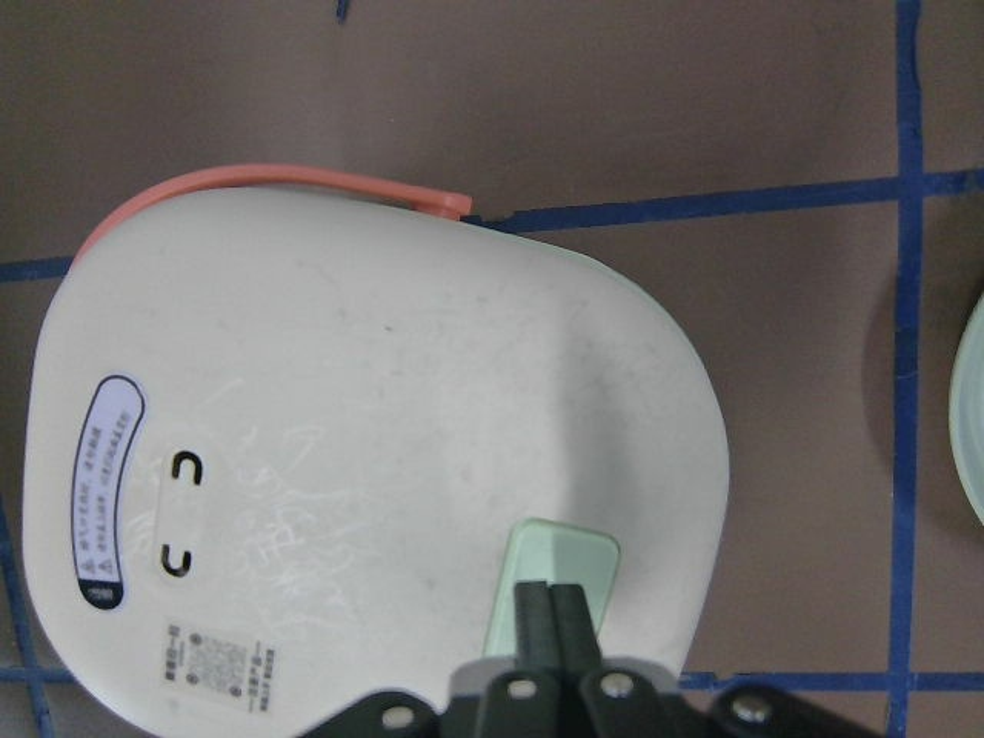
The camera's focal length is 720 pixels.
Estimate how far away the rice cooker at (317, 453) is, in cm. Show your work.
Physical size ≈ 17.8 cm
Opposite edges: (25, 453), (728, 453)
Size in pixels = 728 - 25 = 703 px
Depth = focal length * physical size / size in pixels = 720 * 17.8 / 703 = 18.2 cm
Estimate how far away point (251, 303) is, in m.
0.168
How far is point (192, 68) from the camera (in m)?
0.346
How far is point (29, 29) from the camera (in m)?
0.354
